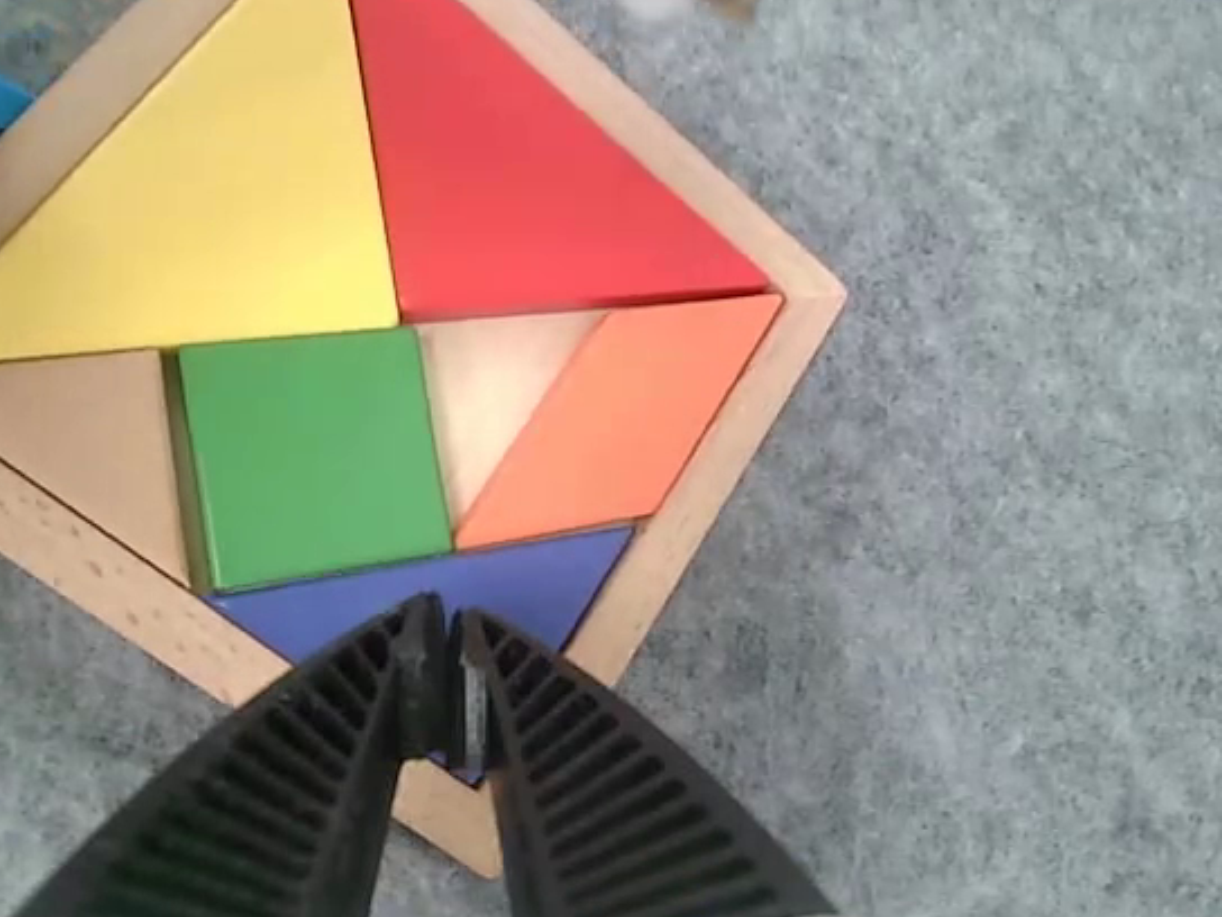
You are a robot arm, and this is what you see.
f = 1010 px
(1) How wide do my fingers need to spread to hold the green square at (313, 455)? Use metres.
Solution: About 0.04 m across.
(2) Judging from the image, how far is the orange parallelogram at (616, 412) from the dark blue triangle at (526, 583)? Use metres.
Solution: Looks like 0.03 m.
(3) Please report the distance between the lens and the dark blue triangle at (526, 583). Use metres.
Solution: 0.16 m from the camera.
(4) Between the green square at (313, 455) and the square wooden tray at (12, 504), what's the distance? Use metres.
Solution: Somewhere around 0.04 m.
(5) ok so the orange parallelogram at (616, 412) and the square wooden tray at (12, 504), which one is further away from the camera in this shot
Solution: Looks like the orange parallelogram.
